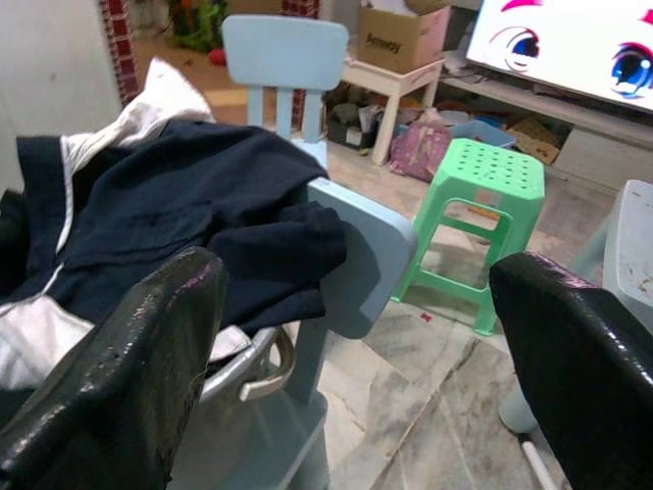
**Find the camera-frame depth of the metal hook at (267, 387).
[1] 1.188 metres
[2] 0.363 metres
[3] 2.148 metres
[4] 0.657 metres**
[2] 0.363 metres

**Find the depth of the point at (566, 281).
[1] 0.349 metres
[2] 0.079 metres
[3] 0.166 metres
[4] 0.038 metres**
[2] 0.079 metres

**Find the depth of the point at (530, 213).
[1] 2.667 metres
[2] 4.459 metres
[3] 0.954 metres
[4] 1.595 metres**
[3] 0.954 metres

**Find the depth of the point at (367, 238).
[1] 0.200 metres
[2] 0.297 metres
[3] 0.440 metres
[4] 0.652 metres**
[3] 0.440 metres

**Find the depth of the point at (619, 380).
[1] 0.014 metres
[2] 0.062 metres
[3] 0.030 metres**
[2] 0.062 metres

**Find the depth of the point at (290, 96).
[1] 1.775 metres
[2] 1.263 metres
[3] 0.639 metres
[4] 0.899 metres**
[2] 1.263 metres

